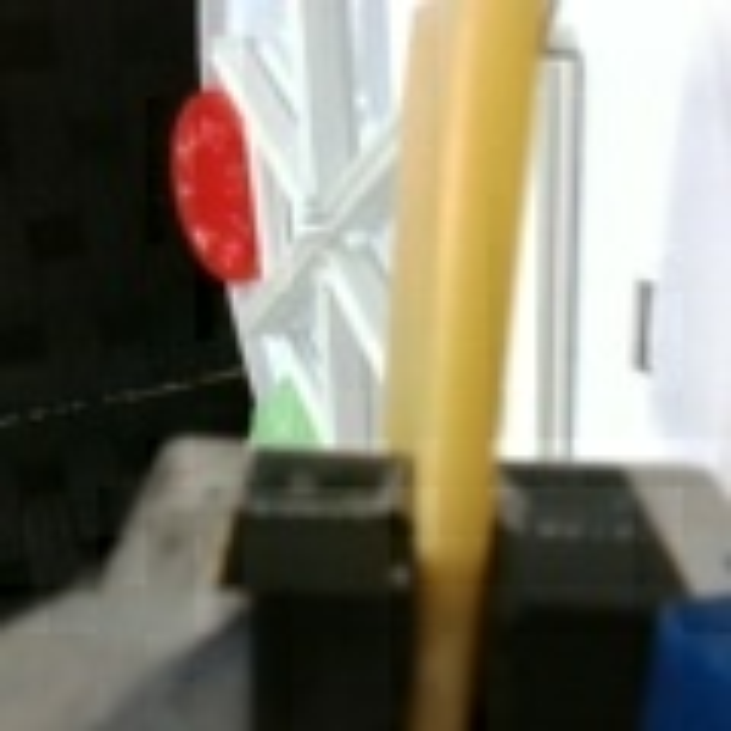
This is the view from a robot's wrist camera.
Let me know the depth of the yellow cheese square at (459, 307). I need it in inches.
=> 2.0 inches.
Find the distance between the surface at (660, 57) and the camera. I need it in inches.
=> 5.3 inches.
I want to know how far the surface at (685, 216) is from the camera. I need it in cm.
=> 13.4 centimetres.
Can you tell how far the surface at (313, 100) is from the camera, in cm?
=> 21.7 centimetres.
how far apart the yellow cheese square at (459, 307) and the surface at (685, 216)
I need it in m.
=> 0.094 metres.
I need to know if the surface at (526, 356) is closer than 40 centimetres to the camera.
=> Yes.
